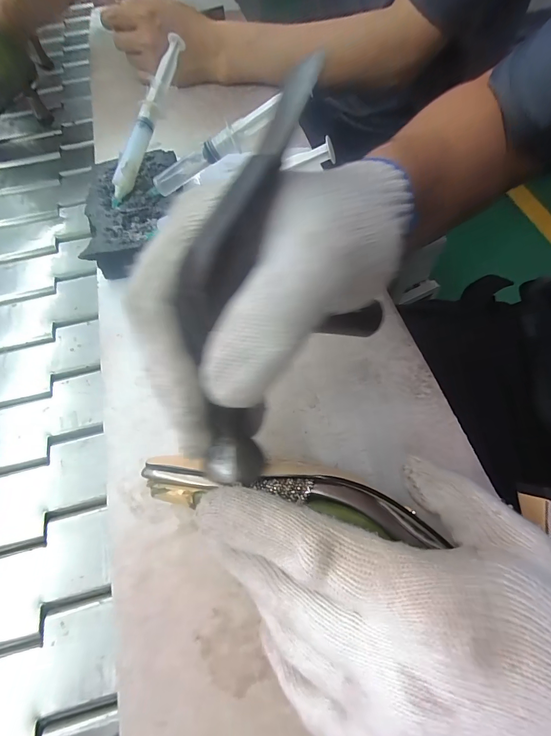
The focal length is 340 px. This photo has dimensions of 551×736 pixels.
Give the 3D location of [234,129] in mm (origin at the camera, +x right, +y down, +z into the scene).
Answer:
(-33, -190, 272)

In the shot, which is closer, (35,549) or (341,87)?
(35,549)

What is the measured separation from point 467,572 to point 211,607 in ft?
0.498

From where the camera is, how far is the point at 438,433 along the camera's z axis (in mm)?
245

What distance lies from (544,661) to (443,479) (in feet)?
0.240

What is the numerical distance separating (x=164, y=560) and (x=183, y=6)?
23.90 inches

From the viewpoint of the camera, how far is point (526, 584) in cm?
11.5

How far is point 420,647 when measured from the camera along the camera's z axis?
4.16 inches

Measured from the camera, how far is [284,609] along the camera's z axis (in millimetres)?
136

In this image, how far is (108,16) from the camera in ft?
1.379

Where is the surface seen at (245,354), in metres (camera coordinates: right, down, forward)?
(-0.010, -0.004, 0.112)

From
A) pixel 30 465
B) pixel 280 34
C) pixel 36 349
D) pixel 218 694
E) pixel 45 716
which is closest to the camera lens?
pixel 218 694

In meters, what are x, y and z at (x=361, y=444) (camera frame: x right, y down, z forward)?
(0.061, 0.055, 0.244)

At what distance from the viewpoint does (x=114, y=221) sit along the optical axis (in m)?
0.300

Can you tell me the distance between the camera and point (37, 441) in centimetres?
30.2

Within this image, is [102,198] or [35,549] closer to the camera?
[35,549]

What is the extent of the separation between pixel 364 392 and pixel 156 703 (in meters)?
0.220

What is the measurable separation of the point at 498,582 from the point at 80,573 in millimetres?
275

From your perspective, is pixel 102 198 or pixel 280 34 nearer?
pixel 102 198

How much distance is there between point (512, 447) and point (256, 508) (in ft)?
0.982

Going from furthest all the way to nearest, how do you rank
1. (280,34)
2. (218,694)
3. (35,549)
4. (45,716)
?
1. (280,34)
2. (35,549)
3. (45,716)
4. (218,694)

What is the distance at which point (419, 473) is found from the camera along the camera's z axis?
0.572 ft

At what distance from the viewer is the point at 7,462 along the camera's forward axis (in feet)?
0.974
